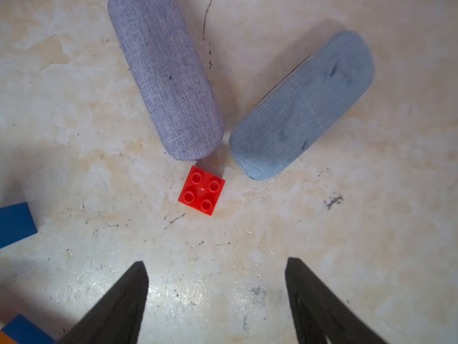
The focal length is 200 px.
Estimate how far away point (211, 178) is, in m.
0.174
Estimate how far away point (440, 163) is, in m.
0.224
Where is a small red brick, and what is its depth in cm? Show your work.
Position in the image: (201, 190)
Endpoints: (194, 208), (209, 173)
Span in pixels = √((209 - 194)² + (208 - 173)²) = 38 px
Physical span ≈ 3.2 cm
Distance from the camera = focal length × physical span / span in pixels = 200 × 3.2 / 38 = 16.8 cm
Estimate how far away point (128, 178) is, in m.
0.207
